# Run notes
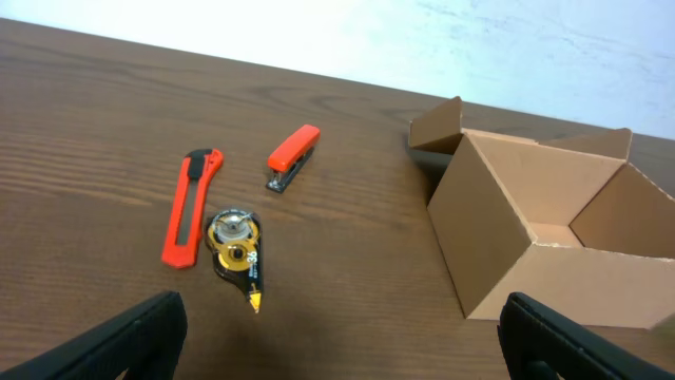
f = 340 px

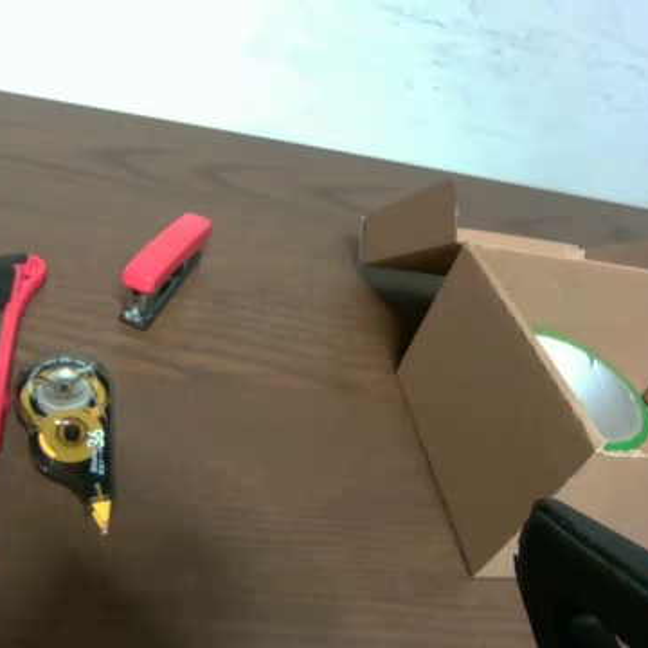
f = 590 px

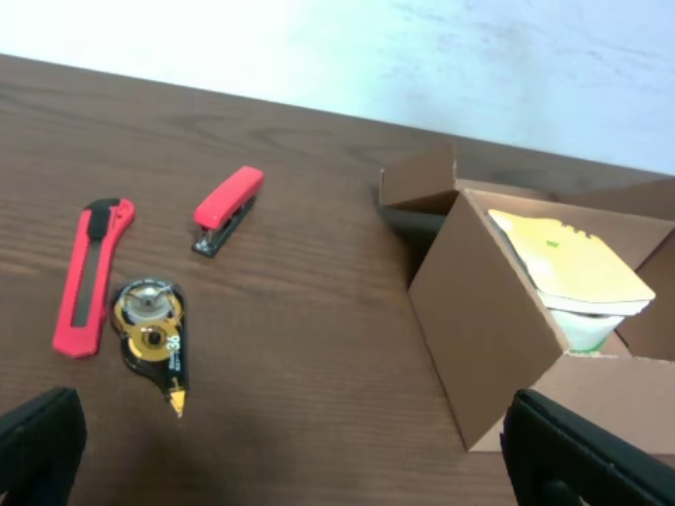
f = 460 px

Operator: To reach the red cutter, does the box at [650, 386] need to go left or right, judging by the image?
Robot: left
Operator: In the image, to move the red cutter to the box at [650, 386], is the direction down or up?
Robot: down
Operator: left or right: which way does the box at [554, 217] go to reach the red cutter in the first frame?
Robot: left
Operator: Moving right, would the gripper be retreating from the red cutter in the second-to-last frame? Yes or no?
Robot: yes
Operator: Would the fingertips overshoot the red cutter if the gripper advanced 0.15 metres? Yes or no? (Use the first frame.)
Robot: no
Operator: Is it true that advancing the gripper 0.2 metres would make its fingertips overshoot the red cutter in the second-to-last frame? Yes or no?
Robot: no
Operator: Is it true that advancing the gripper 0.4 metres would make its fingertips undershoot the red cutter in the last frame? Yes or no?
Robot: no
